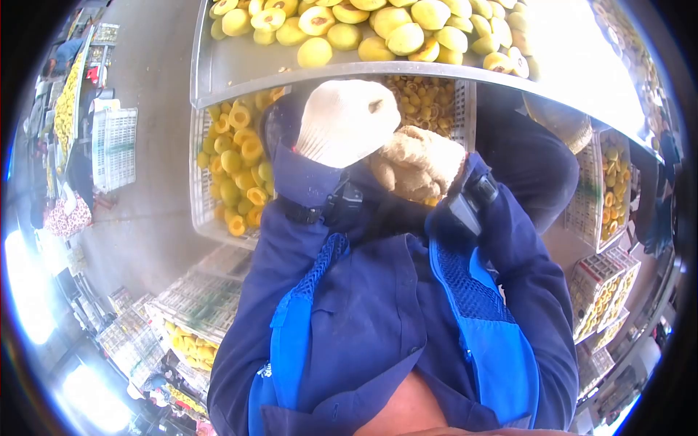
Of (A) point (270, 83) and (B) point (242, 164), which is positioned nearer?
(A) point (270, 83)

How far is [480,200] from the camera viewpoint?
0.906 feet

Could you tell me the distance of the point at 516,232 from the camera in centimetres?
25.1

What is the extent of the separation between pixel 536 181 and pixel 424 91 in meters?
0.406

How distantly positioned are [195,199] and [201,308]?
1.198ft

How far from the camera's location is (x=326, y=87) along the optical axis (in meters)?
0.212

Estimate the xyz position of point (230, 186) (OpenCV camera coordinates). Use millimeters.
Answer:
(-393, -93, 673)

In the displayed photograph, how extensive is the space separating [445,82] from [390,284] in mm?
591

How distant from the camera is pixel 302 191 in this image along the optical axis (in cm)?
23.8

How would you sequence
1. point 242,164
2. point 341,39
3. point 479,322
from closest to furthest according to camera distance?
point 479,322
point 341,39
point 242,164

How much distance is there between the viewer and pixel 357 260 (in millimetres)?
312

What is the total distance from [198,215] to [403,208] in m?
0.687

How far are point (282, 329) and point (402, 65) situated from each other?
0.395 metres

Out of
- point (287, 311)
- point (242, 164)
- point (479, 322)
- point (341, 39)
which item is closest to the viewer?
point (479, 322)

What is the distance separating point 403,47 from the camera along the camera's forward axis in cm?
28.0

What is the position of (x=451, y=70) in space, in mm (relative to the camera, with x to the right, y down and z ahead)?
(165, -232, 276)

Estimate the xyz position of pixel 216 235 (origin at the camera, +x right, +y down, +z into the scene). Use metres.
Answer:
(-0.448, 0.071, 0.666)

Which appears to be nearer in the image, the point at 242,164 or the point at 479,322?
the point at 479,322

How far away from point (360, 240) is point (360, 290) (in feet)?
0.471

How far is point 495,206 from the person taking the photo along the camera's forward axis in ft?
0.879

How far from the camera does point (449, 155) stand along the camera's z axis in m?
0.262

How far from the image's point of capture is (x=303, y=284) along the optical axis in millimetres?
263
